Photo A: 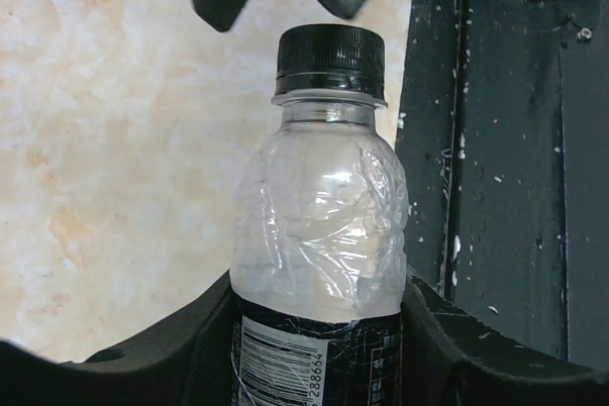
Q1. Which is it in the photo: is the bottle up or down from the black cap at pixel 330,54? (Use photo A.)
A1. Down.

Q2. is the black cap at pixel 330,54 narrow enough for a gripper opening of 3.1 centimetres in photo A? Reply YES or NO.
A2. YES.

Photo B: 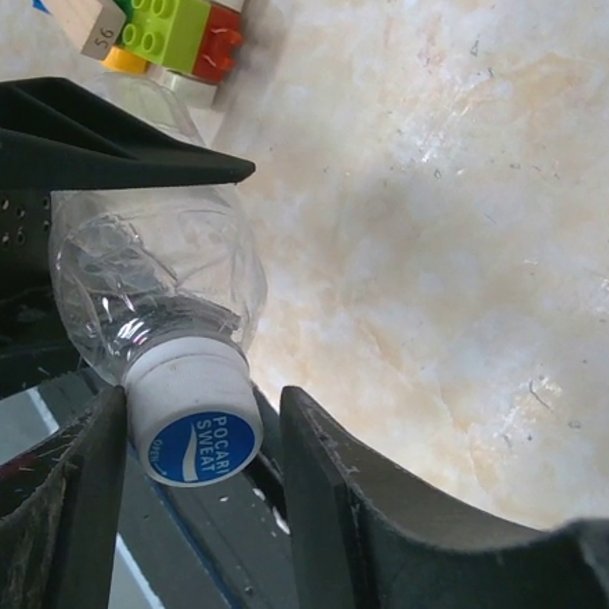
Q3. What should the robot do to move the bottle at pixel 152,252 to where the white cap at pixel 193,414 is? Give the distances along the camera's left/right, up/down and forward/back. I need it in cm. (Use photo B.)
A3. Right: 1.3 centimetres, down: 3.8 centimetres and back: 3.5 centimetres.

